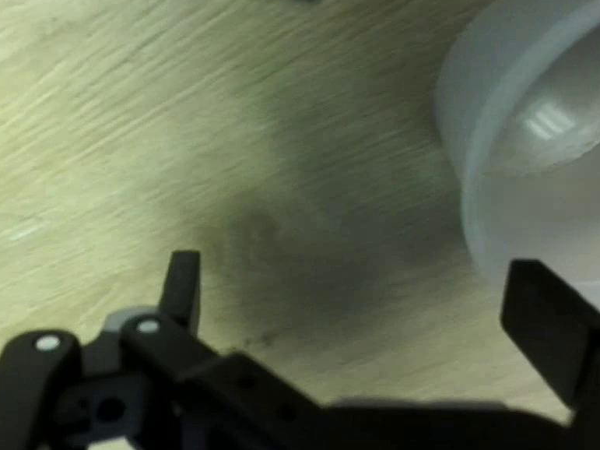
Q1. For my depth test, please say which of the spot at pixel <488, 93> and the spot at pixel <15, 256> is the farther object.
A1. The spot at pixel <15, 256>.

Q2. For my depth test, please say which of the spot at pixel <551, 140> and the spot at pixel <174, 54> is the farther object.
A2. The spot at pixel <551, 140>.

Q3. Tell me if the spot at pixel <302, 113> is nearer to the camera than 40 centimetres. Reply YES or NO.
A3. YES.

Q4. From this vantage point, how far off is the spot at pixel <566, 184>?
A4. Approx. 26.4 centimetres.

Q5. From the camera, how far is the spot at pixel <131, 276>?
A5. Approx. 27.0 centimetres.

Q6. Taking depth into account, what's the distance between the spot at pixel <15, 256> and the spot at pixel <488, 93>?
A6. Approx. 21.2 centimetres.

